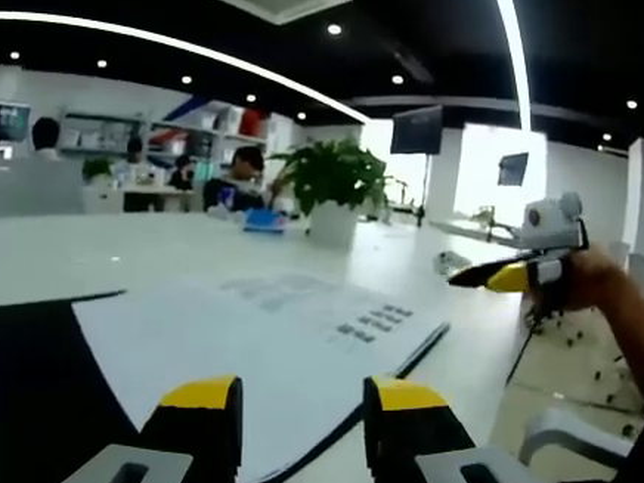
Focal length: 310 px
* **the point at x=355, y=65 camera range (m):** 4.26
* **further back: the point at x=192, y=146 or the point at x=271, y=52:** point at x=192, y=146
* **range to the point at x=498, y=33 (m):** 2.52
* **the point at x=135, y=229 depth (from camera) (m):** 0.75
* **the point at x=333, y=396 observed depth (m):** 0.22
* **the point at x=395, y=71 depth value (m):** 4.25
